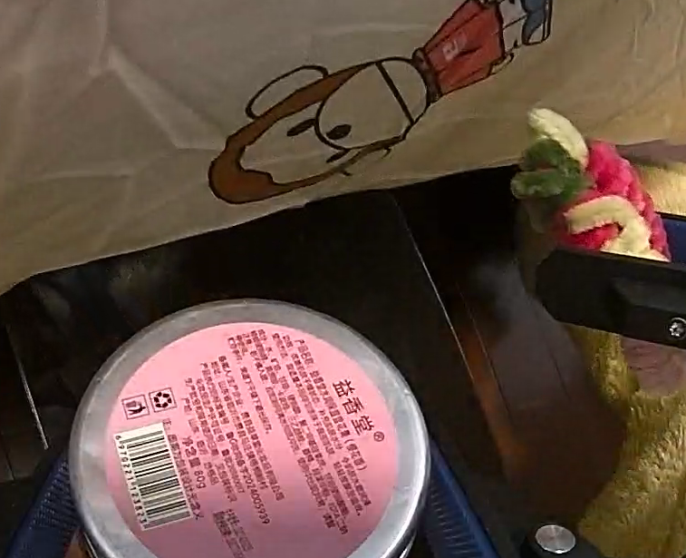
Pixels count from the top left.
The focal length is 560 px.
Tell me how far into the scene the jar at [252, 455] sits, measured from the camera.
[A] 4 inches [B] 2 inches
A
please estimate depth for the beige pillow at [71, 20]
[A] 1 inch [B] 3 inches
B
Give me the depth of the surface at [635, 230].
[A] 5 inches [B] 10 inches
A
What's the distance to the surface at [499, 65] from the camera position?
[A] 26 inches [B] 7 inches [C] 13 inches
B
